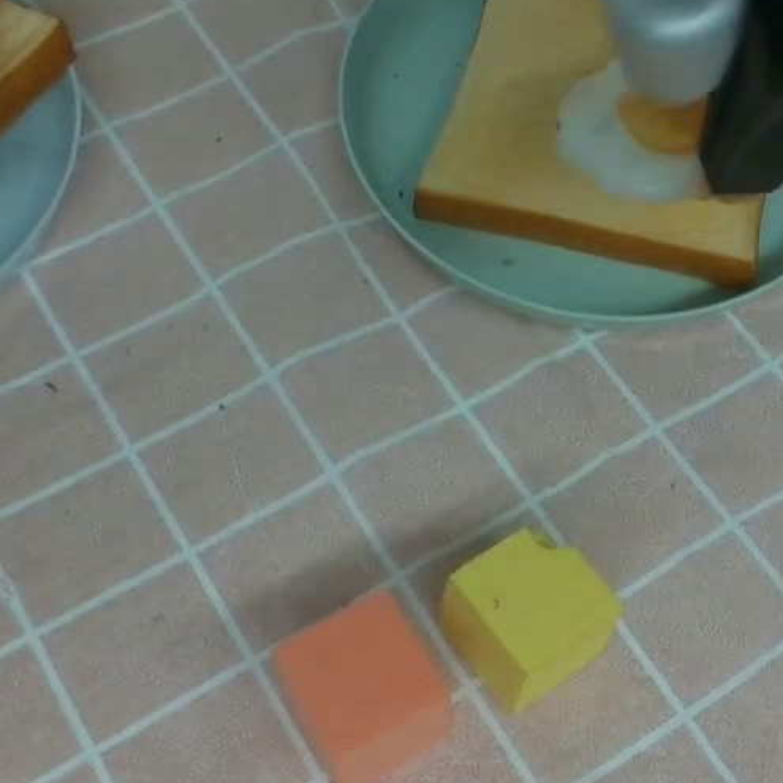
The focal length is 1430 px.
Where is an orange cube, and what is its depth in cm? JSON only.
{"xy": [361, 680], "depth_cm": 37.6}
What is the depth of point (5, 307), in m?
0.479
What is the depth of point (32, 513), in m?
0.439
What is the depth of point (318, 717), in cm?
37.2
